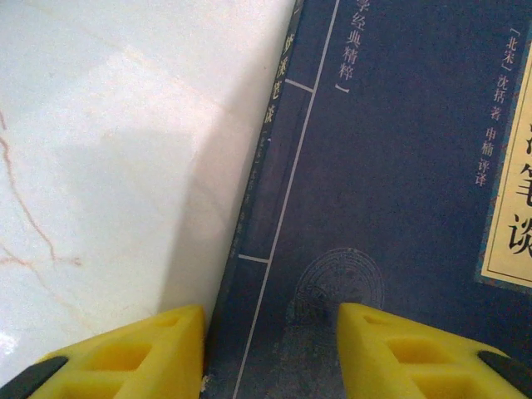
(1) Give the sideways, vertical and forward/back distances from the fingertips to the dark blue book.
Solution: 3.6 centimeters right, 2.6 centimeters up, 2.3 centimeters forward
